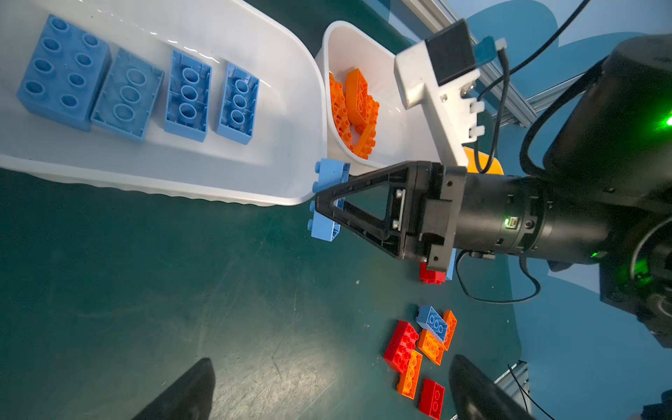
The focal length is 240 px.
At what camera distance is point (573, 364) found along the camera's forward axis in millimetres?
616

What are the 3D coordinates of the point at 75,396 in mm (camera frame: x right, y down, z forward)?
(-182, 115, 166)

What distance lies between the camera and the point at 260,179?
25.6 centimetres

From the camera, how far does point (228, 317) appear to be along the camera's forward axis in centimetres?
22.9

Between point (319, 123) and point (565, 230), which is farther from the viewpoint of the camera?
point (319, 123)

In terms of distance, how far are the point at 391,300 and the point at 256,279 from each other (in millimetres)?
220

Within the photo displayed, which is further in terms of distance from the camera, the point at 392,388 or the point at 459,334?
the point at 459,334

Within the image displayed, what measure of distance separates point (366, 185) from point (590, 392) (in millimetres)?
873

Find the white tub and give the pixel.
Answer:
(217, 182)

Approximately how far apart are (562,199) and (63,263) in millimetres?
334

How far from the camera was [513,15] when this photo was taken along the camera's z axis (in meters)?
0.506

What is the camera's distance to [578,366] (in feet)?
1.998

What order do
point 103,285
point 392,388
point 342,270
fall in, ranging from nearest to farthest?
1. point 103,285
2. point 342,270
3. point 392,388

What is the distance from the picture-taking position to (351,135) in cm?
32.0

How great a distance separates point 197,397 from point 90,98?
0.208 metres

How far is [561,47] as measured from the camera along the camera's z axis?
560 mm

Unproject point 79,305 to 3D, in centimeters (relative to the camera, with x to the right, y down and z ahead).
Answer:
(-18.5, 5.6, 17.1)

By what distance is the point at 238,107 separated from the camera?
0.229m
